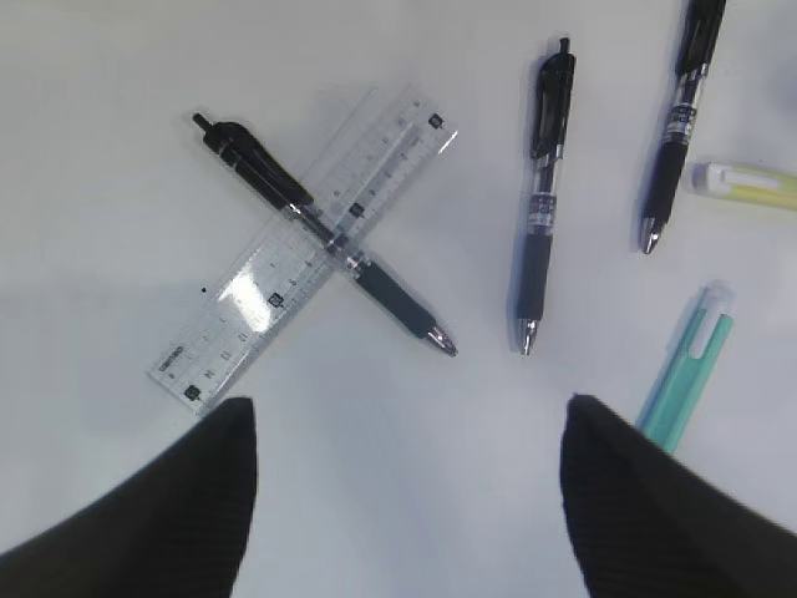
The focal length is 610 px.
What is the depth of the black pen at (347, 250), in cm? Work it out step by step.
Real span ≈ 14.0 cm
Edge pixels: (213, 124), (456, 353)
Span in the image = √((456 − 213)² + (353 − 124)²) = 334 px
Distance from the camera = focal length × real span ÷ span in the image = 610 × 14.0 ÷ 334 = 25.6 cm
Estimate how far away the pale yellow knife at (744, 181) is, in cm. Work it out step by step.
Real span ≈ 1.8 cm
Edge pixels: (741, 202), (747, 165)
Span in the image = √((747 − 741)² + (202 − 165)²) = 37 px
Distance from the camera = focal length × real span ÷ span in the image = 610 × 1.8 ÷ 37 = 29.7 cm
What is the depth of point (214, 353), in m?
0.251
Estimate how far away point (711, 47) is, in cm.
29.8
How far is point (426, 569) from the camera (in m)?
0.262
